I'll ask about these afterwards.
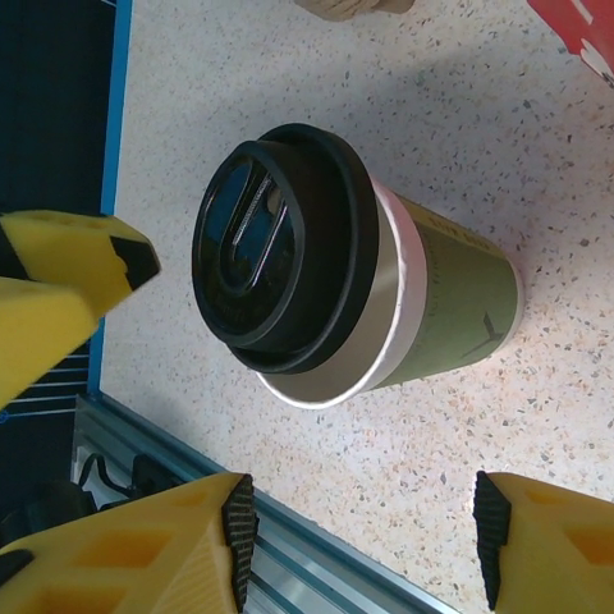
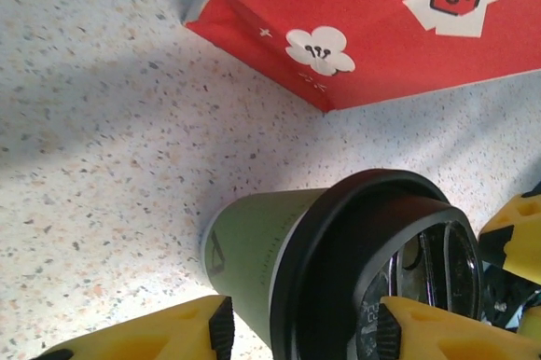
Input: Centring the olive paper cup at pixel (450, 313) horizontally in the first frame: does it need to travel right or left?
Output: left
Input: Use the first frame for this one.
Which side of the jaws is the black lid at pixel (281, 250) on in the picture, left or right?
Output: left
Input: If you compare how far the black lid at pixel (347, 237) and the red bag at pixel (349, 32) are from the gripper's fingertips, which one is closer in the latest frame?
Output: the black lid
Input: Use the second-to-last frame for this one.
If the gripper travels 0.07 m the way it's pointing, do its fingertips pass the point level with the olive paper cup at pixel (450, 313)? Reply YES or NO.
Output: NO
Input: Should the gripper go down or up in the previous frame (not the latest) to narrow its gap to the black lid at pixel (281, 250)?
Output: up
